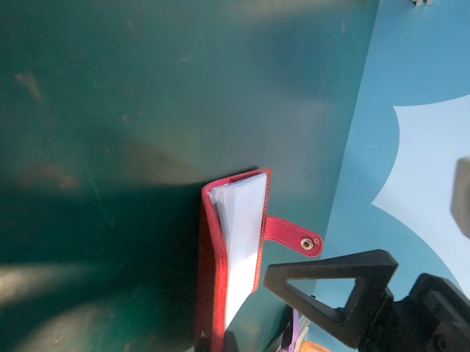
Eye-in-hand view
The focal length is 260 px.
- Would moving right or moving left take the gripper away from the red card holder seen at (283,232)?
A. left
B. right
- A
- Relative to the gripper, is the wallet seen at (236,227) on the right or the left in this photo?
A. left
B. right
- B
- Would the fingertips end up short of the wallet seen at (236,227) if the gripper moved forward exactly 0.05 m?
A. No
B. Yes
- B
